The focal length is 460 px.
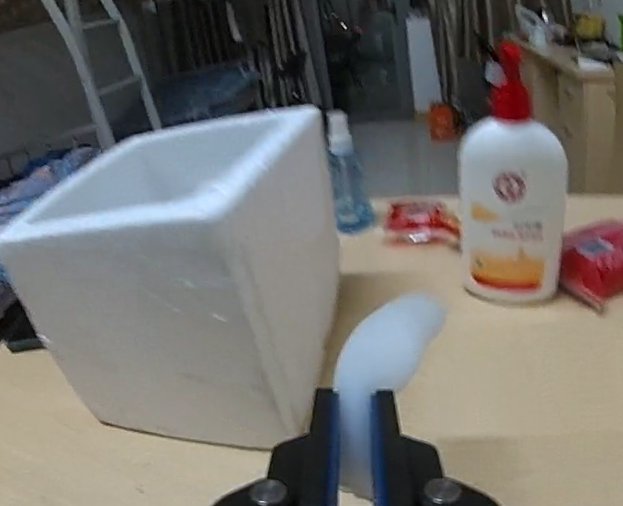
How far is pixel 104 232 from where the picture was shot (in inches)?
7.86

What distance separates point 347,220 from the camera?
1.611 ft

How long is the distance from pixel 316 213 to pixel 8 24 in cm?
270.5

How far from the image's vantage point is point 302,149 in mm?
280

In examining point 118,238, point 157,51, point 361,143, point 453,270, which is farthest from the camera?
point 157,51

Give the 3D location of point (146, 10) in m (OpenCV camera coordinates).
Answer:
(-1.467, -2.119, 3.411)

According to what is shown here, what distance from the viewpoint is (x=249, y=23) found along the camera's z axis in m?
3.15

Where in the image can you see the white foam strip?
[386,348]

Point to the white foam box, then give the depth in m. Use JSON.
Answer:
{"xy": [188, 300], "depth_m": 0.209}

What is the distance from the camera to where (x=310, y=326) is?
28.9 centimetres

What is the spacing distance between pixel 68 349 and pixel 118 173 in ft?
0.47

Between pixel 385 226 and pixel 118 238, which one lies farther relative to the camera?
pixel 385 226

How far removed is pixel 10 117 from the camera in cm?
224.1

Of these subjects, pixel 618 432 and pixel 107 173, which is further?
pixel 107 173

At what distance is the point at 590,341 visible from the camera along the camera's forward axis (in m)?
0.29

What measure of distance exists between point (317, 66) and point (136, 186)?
11.844 feet

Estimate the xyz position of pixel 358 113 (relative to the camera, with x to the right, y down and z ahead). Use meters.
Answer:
(0.394, -1.213, 3.832)

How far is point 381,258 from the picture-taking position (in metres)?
0.44

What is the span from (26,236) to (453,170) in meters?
2.61
